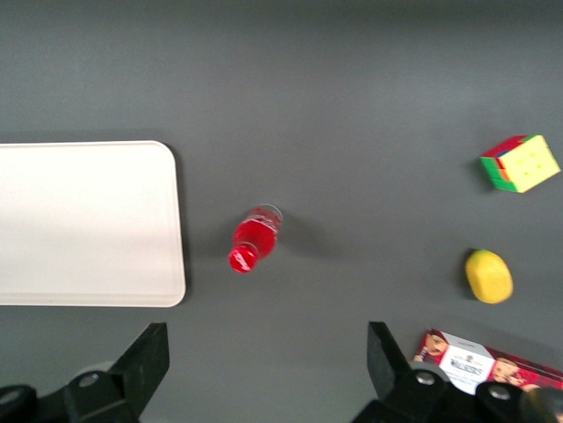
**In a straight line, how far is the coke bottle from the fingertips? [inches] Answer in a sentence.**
Measured from the fingertips, the coke bottle is 9.1 inches away.

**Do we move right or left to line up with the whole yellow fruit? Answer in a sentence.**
With respect to the fingers, the whole yellow fruit is located on the right.

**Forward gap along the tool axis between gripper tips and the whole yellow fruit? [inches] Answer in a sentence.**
Along where the gripper points, the separation between its tips and the whole yellow fruit is 12.6 inches.

